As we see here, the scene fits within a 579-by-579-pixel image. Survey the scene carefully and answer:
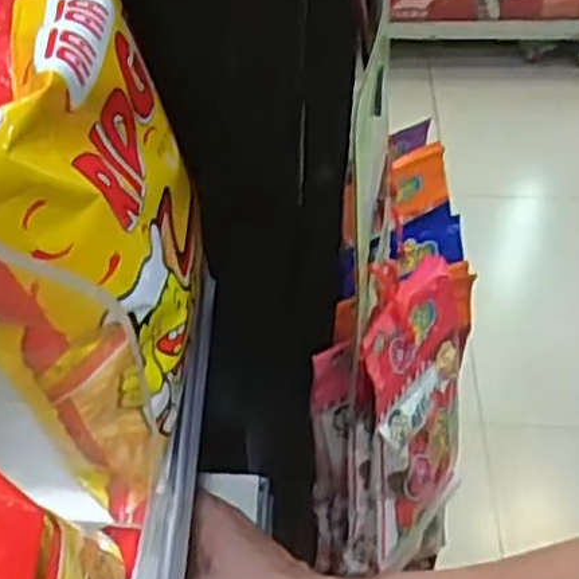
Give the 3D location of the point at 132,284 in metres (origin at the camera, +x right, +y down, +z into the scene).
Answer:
(-0.055, -0.002, 0.303)

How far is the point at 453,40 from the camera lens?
2356 millimetres

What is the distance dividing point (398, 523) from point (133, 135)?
27.3 centimetres

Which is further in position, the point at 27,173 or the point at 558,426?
the point at 558,426

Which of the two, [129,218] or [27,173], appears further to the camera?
[129,218]

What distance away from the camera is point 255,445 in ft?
2.433

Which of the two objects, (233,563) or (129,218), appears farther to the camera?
(233,563)

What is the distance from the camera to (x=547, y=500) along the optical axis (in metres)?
1.799

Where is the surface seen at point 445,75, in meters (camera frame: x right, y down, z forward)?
(0.394, -0.545, 2.229)

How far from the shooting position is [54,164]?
0.260 meters

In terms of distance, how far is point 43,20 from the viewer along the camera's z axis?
275mm

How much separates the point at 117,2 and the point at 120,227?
8.4cm

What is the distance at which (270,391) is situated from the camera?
2.332 feet

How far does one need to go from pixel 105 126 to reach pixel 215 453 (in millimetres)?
368

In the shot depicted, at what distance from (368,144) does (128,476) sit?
0.543 feet

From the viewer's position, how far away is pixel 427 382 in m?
0.472

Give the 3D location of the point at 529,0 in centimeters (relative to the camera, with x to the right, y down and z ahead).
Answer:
(63.3, -76.5, 231.9)

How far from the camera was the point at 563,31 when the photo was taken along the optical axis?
7.752ft

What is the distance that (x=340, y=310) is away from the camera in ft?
1.734

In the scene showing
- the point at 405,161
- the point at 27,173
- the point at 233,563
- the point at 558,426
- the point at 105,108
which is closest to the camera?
the point at 27,173

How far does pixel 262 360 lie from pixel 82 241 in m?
0.420

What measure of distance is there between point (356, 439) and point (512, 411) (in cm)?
139.2

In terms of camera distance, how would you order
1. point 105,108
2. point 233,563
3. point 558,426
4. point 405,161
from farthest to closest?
point 558,426, point 405,161, point 233,563, point 105,108
